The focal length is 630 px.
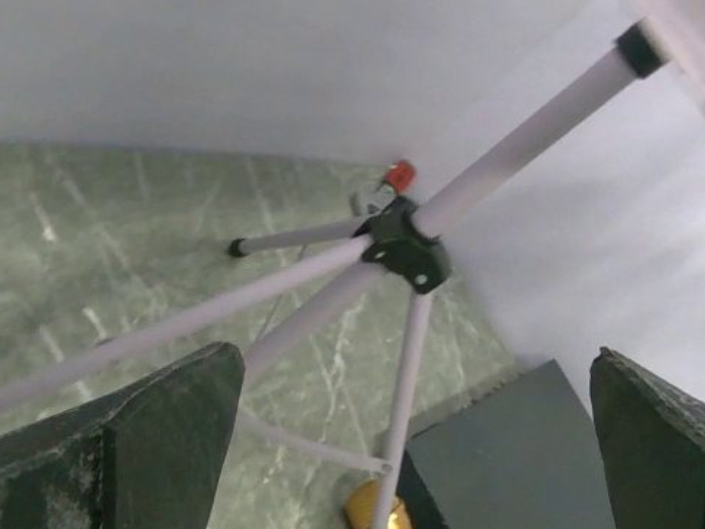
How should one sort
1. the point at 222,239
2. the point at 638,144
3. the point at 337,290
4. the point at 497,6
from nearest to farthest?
the point at 337,290 < the point at 222,239 < the point at 497,6 < the point at 638,144

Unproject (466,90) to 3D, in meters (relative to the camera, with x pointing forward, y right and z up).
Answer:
(0.960, 0.177, 0.266)

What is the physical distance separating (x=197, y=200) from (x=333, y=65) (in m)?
0.214

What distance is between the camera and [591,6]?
2.946 ft

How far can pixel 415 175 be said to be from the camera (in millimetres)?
1087

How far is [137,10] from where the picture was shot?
0.527m

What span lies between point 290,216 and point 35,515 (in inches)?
27.66

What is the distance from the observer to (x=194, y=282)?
0.611 meters

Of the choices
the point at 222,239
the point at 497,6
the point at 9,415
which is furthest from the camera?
the point at 497,6

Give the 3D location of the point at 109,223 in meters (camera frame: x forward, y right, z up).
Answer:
(0.586, -0.209, 0.035)

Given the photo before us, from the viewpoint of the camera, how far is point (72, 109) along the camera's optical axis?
57.9 centimetres

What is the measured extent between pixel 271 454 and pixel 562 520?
376mm

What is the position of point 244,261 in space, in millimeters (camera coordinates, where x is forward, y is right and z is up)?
(676, -109, 2)

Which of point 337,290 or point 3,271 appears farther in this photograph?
point 3,271

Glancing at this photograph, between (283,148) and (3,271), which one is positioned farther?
(283,148)

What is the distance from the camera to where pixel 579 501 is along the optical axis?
76.1 centimetres

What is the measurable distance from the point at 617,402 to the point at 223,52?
57.4 cm

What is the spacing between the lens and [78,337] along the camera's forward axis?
50.1 cm

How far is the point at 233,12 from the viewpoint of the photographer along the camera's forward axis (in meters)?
0.581

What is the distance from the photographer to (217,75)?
2.098 ft

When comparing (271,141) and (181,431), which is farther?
(271,141)

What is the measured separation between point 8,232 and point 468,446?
46.8 centimetres

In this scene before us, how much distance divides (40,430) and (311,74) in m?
0.663
